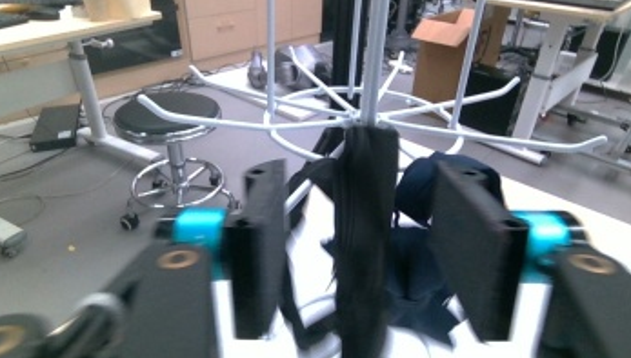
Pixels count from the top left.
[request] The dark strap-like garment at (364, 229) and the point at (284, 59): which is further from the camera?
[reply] point at (284, 59)
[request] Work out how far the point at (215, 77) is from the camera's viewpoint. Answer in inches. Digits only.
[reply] 104.8
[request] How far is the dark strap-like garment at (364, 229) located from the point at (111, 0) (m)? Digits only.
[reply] 1.418
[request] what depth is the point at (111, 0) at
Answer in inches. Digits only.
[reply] 49.1
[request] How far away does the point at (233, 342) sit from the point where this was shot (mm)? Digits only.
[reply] 320
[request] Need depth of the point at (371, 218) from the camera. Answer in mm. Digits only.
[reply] 134
